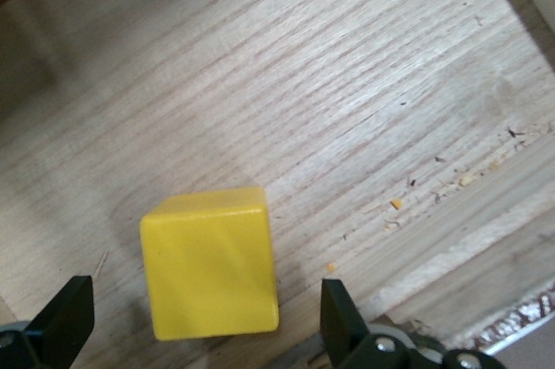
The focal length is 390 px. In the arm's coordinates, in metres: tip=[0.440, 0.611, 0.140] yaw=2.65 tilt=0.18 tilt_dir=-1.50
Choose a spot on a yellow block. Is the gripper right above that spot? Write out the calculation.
Yellow block: at (206, 240)
Where the gripper would land: (210, 288)
Offset right in the picture ≈ 0.002 m
Offset up in the picture ≈ 0.025 m
Picture right, in the arm's axes = (cos(yaw), sin(yaw)) = (cos(2.65), sin(2.65)) = (-0.882, 0.472)
Picture up, in the arm's axes = (-sin(yaw), cos(yaw)) = (-0.472, -0.882)
Move = offset right · picture right + offset up · picture up = 0.002 · (-0.882, 0.472) + 0.025 · (-0.472, -0.882) = (-0.014, -0.021) m
New position = tip + move = (0.440, 0.611) + (-0.014, -0.021) = (0.426, 0.590) m
Distance to move = √((-0.014)² + (-0.021)²) = 0.025 m
Lined up (within 0.02 m)? 0.025 ≥ 0.02, so no
